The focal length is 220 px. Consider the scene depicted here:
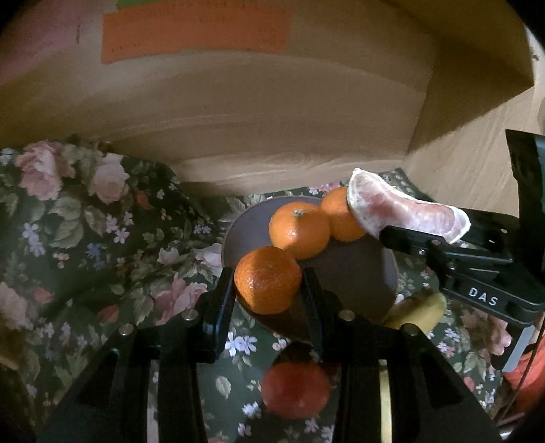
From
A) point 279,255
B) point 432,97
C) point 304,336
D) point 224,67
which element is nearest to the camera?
point 279,255

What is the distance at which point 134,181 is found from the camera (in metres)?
0.173

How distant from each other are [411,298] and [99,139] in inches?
16.13

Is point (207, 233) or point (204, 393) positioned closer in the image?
point (204, 393)

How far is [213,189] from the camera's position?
286 mm

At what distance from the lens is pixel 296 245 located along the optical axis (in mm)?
204

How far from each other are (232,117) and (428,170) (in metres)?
0.385

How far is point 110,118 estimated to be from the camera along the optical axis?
0.170m

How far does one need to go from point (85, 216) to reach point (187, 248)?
12.8 centimetres

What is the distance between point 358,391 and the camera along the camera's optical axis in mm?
43

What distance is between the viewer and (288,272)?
108mm

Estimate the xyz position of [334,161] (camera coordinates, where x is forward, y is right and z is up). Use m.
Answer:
(0.345, 0.104, 0.101)

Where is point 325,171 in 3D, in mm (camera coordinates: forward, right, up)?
(351, 89, 83)

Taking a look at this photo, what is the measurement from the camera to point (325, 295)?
0.304 feet

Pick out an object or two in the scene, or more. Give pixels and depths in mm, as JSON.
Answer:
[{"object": "floral cloth", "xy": [91, 238], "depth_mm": 133}, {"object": "dark round plate", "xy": [358, 273], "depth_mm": 224}, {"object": "red tomato", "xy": [296, 390], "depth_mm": 106}, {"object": "segment", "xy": [404, 211], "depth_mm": 141}, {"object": "tangerine", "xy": [268, 279], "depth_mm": 102}]

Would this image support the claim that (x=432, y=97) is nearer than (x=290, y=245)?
No

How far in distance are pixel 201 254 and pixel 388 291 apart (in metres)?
0.205

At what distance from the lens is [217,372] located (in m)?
0.140
